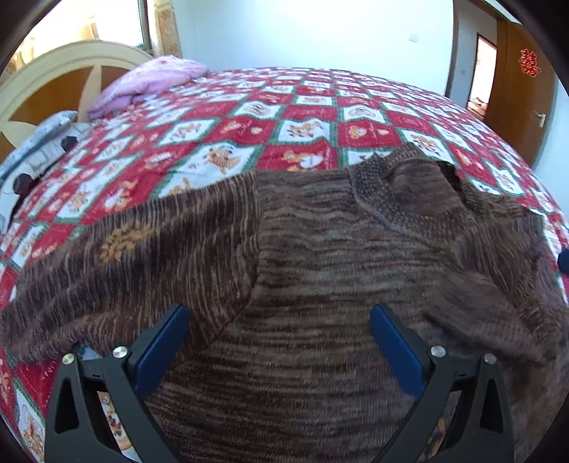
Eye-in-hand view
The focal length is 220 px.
<question>camera to pixel (174, 352) distance pls
(in millimetres) A rough figure will do. Tell me briefly.</question>
<answer>Pixel (174, 352) sits about 85 mm away.</answer>
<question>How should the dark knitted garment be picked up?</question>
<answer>Grip a thick fold of the fabric gently and lift slowly so the knit does not snag or stretch.</answer>
<question>Tell me the distance from the viewpoint to the pink folded blanket at (149, 82). (in millimetres) A rough figure will do. Tell me briefly.</question>
<answer>623 mm.</answer>
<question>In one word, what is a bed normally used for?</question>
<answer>Sleeping</answer>
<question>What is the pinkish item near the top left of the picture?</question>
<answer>A bundle of folded cloth</answer>
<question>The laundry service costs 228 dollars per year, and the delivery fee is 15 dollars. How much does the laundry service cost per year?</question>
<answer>The laundry service costs 228 dollars per year.</answer>
